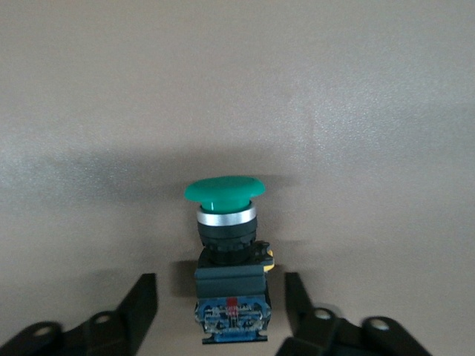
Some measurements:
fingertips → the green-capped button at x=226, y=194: 0.061 m
